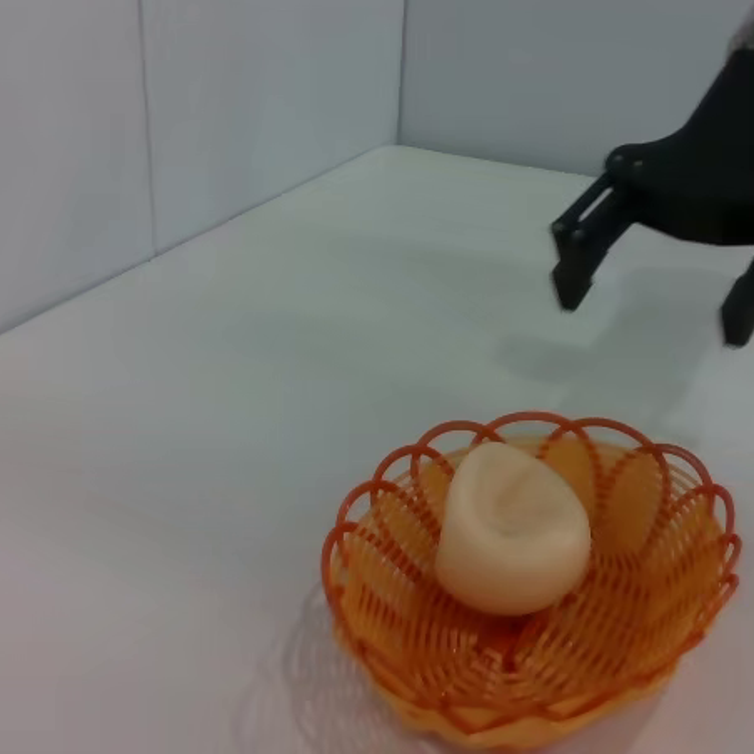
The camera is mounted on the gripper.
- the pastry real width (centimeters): 5.3
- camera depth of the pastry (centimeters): 34.6
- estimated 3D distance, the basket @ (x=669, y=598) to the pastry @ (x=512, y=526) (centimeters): 5.8
